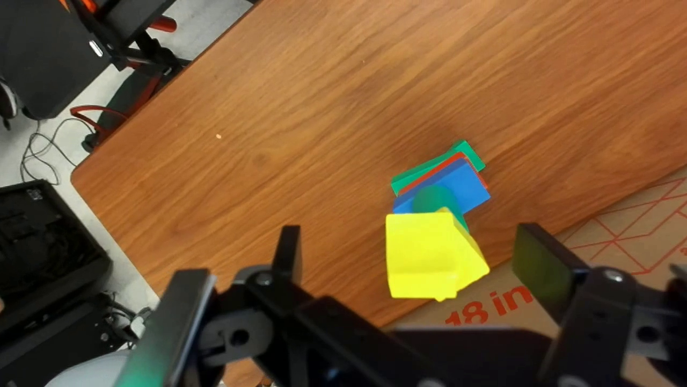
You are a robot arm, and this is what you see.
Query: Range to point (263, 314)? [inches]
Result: 4.2 in
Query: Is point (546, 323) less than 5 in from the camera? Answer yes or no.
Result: no
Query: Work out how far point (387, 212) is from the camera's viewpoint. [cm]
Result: 40.0 cm
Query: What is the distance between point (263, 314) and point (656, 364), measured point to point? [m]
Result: 0.114 m
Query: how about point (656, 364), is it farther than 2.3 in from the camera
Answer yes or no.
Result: yes
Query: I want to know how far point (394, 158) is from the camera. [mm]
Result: 386 mm
